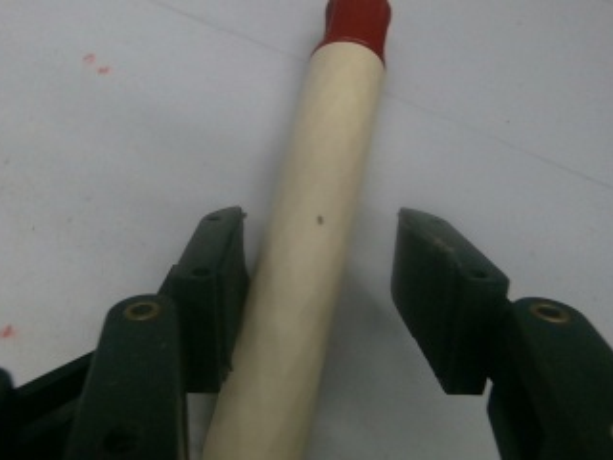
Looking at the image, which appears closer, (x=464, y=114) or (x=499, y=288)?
(x=499, y=288)

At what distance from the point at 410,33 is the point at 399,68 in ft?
0.07

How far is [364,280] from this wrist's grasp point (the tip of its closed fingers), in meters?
0.02

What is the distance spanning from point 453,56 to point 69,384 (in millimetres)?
165

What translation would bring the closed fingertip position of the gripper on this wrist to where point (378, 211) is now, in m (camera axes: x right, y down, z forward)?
(0.019, -0.012, 0.017)

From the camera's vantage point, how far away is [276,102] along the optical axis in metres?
0.14

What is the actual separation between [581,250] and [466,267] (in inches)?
3.70

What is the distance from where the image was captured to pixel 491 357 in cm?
7.2

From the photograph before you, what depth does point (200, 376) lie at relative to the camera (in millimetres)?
70

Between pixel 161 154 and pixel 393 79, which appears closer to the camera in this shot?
pixel 161 154

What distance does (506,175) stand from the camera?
14.7 cm

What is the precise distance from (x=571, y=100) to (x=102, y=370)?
190 millimetres

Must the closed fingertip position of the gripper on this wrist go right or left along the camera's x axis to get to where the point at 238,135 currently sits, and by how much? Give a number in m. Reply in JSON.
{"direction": "left", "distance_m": 0.025}

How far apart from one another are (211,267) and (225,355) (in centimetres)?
1.6

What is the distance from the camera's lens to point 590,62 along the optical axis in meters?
0.18

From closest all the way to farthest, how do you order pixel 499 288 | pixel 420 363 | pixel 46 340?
1. pixel 499 288
2. pixel 46 340
3. pixel 420 363

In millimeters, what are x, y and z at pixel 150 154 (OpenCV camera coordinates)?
(-45, -22, 119)

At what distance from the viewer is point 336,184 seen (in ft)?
0.32

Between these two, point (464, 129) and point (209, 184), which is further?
point (464, 129)

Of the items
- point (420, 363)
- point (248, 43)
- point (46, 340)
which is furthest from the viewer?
point (248, 43)

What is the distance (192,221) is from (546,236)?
115 mm

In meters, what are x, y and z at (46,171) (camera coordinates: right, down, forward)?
(-0.071, -0.016, 0.110)

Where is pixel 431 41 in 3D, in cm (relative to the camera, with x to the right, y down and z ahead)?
(4.9, -7.4, 16.4)

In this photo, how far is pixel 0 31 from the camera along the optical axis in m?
0.12

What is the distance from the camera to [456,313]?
7.3 centimetres

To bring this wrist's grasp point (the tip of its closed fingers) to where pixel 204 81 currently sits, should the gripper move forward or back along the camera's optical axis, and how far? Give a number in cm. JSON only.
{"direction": "forward", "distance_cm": 2.0}

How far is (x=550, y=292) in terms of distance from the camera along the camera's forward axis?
0.13 meters
